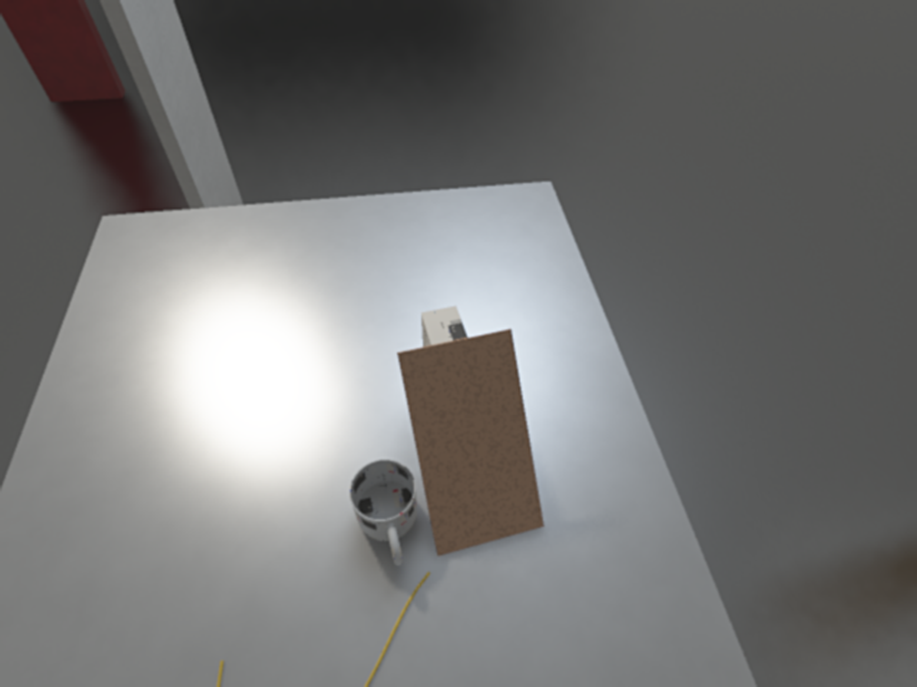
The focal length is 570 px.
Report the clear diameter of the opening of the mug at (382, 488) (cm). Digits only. 7.3
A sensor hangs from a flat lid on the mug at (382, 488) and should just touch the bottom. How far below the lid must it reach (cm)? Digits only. 5.7
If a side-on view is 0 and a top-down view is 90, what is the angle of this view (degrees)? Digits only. 51
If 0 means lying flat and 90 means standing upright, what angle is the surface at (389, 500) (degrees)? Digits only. 0
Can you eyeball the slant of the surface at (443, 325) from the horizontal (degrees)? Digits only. 0
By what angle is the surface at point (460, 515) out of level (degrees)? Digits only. 47
